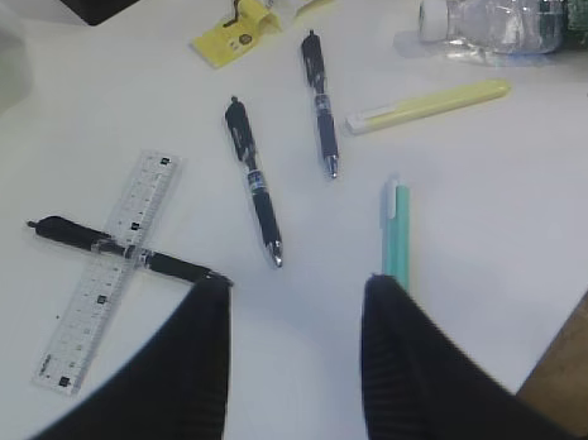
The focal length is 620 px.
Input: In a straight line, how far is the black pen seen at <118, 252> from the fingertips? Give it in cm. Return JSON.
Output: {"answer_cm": 30.3}
